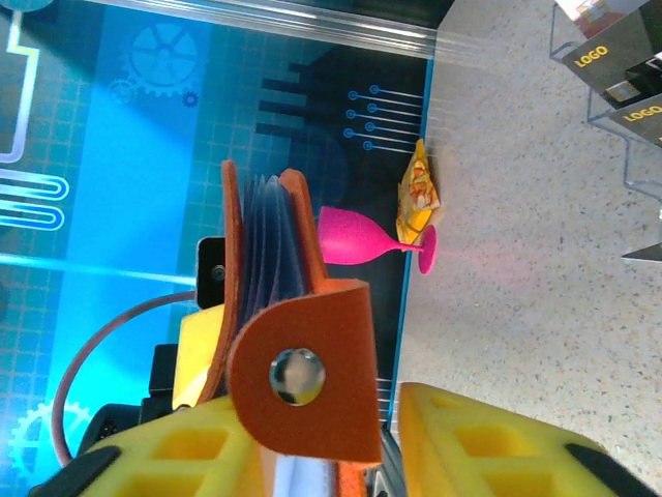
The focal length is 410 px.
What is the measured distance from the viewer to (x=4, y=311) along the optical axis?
2.260ft

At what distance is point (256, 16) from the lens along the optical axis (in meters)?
0.72

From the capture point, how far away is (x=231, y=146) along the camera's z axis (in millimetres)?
738

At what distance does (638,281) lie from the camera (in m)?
0.23

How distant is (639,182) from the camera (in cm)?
23.3

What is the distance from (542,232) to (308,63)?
23.09 inches

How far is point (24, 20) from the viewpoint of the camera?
2.351ft

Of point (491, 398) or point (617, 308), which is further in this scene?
point (491, 398)

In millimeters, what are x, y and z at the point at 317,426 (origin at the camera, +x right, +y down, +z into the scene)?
(-2, 27, 64)

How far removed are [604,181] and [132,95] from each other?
0.75 m

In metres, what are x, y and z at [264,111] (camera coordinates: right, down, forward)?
(-0.126, -0.261, 0.745)

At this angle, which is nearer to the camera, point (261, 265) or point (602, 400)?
point (261, 265)

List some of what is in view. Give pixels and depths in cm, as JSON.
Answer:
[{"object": "goblet", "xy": [357, 236], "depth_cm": 57.4}]

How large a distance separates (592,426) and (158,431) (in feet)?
0.89

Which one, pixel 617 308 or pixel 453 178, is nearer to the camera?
pixel 617 308

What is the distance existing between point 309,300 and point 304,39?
0.80 metres

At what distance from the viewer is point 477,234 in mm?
448

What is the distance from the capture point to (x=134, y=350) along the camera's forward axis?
0.69 meters
